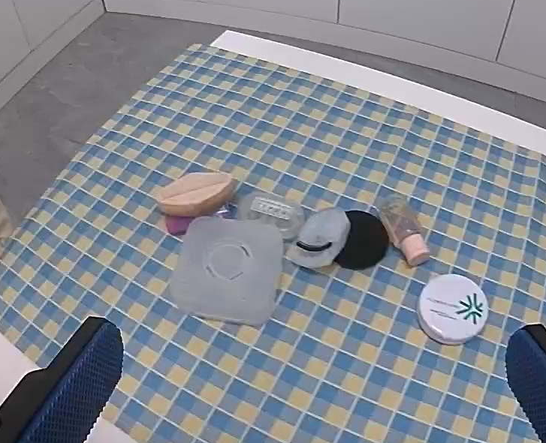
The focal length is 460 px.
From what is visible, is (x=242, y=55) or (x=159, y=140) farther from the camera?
(x=242, y=55)

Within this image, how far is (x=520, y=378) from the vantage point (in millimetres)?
95

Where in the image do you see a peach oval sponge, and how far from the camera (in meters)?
(195, 194), 0.388 meters

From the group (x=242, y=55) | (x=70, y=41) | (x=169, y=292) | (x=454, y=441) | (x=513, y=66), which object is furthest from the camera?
(x=70, y=41)

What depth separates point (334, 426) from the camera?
0.306 meters

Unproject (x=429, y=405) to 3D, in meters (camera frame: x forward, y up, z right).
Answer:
(0.307, -0.137, 0.112)

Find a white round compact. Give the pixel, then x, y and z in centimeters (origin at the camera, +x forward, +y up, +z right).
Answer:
[453, 308], at (33.3, -6.9, 13.7)

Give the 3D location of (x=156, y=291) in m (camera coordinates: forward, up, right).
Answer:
(0.374, -0.059, -0.097)

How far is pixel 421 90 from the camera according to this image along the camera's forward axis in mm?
507

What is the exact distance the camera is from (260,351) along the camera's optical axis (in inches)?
13.46

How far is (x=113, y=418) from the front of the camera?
0.313m

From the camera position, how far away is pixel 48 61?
4.525ft

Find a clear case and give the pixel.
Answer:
[270, 211]

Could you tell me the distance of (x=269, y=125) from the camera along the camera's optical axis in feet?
1.577

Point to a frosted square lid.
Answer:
[227, 271]

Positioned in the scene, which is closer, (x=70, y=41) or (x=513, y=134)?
(x=513, y=134)

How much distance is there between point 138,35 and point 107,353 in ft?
5.017

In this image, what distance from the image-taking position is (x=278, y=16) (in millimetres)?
1312

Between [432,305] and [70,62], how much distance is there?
1430 mm

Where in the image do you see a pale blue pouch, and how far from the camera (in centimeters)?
(321, 237), 36.9 centimeters

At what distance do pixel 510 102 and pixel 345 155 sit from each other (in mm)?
970

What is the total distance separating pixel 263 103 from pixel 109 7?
136.2 cm

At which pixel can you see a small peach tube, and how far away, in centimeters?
(404, 233), 37.5 centimeters
